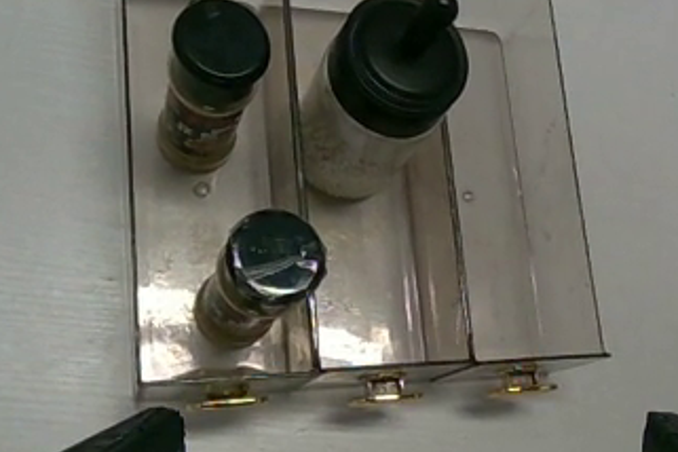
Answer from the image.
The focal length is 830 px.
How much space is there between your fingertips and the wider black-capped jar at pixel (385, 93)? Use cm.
25.1 centimetres
